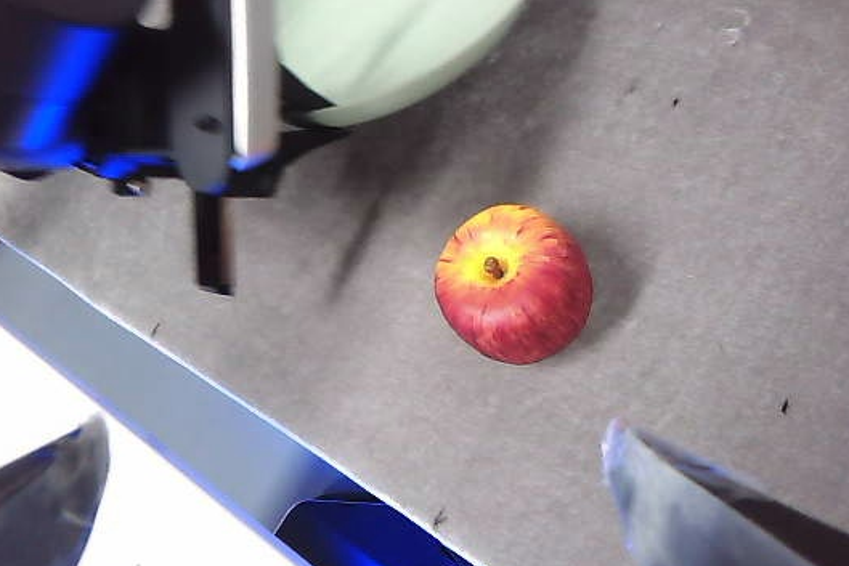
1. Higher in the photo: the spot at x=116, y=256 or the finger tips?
The spot at x=116, y=256.
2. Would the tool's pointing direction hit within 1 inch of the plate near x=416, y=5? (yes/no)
No.
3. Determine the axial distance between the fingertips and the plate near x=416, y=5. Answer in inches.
12.8
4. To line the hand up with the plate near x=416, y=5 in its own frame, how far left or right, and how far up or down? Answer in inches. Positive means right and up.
[1.2, 3.1]
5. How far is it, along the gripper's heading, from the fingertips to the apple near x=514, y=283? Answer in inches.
7.1
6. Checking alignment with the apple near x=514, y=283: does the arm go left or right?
right
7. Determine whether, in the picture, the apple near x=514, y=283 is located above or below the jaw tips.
Above.
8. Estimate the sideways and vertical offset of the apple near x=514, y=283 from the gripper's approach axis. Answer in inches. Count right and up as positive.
[2.6, -1.3]
